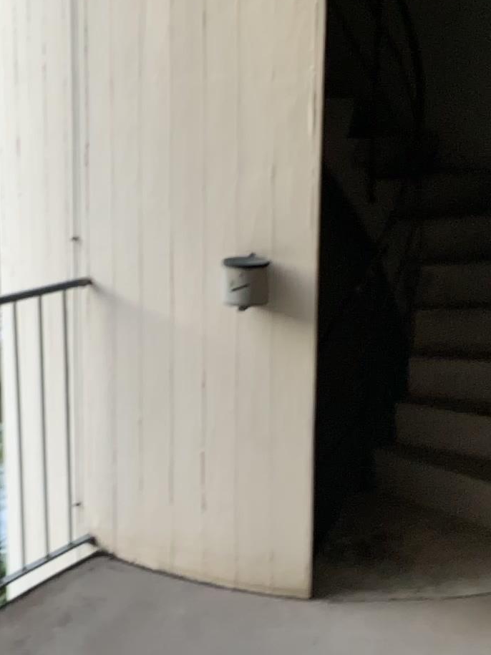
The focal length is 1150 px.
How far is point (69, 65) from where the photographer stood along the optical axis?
3.98 m

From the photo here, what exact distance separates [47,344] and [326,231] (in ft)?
4.19

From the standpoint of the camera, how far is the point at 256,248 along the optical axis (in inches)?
146

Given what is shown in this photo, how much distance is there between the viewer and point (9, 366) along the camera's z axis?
14.2 ft

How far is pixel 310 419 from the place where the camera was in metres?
4.79

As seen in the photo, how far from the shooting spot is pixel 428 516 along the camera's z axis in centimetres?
469

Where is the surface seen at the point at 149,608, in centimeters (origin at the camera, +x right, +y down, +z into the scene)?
(-32, 92, 377)

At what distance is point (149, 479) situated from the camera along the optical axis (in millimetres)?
4035

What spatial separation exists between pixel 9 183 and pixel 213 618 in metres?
1.75

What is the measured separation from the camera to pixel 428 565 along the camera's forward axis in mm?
4214

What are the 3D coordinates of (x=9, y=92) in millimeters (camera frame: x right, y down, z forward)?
(-866, -864, 4164)

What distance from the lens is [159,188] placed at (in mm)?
3818

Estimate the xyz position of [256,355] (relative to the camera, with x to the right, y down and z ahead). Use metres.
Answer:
(0.03, 0.09, 3.79)

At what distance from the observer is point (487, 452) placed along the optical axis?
16.0ft
